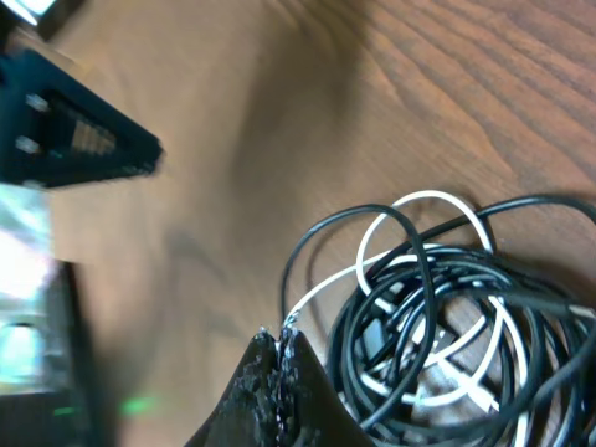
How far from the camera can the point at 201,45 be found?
0.436 metres

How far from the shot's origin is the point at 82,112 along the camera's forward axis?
0.197 m

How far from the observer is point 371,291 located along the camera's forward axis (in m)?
0.215

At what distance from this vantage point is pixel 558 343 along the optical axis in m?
0.173

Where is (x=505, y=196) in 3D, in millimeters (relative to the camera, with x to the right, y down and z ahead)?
(102, -13, 206)

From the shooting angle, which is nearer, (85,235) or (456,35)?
(456,35)

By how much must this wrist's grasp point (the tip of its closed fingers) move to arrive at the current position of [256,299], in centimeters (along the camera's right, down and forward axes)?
(-2.4, 2.1, 19.6)

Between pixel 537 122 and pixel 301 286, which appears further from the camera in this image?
pixel 301 286

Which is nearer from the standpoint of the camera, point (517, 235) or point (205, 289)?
point (517, 235)

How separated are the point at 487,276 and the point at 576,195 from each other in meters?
0.053

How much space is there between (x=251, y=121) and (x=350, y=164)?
0.119 m

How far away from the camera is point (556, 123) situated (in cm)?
20.0

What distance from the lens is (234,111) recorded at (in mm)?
366

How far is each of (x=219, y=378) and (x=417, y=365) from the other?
0.165 meters

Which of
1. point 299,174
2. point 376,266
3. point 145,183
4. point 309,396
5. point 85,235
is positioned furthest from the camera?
point 85,235

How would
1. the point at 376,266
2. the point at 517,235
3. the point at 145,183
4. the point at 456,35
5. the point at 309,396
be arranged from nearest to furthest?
the point at 309,396 < the point at 517,235 < the point at 376,266 < the point at 456,35 < the point at 145,183

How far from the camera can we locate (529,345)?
180 millimetres

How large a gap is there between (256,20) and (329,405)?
0.391 metres

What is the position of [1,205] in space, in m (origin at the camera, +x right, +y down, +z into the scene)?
(-0.619, -0.038, 0.794)

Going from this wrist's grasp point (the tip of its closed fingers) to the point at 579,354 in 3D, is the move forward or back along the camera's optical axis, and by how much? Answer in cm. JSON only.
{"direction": "forward", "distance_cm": 6.5}

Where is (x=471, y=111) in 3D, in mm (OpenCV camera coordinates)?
(95, -62, 228)

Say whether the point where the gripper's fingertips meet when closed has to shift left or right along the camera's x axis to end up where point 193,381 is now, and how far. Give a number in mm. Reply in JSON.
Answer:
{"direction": "left", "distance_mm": 76}

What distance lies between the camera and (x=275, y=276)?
28.6 centimetres

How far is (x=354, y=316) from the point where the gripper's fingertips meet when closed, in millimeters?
131

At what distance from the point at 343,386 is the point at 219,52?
1.127 ft

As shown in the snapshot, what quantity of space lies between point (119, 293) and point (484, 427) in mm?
360

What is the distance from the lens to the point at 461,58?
0.240 m
